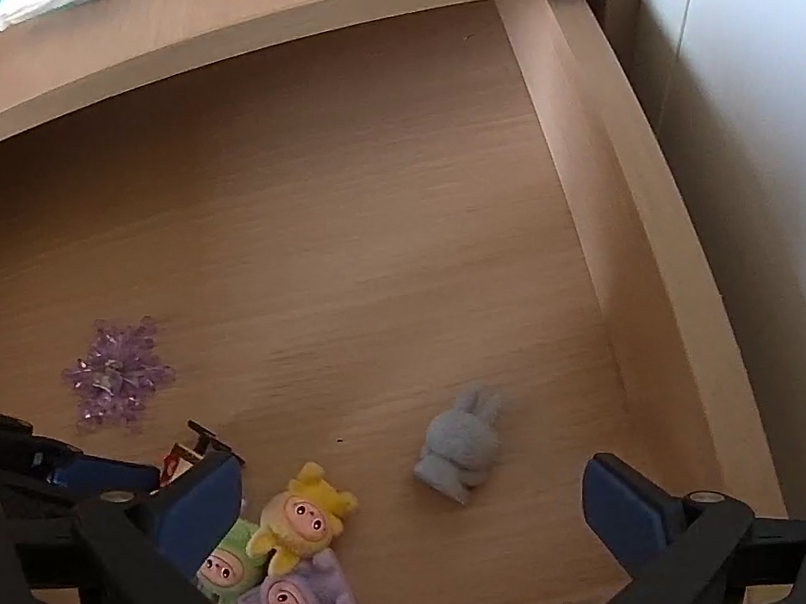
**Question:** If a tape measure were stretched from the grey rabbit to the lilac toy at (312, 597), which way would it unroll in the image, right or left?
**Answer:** left

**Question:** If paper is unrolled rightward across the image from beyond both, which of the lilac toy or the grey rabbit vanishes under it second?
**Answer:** the grey rabbit

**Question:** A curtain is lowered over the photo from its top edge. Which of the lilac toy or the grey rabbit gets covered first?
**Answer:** the grey rabbit

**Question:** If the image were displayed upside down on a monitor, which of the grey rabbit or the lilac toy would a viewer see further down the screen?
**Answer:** the grey rabbit

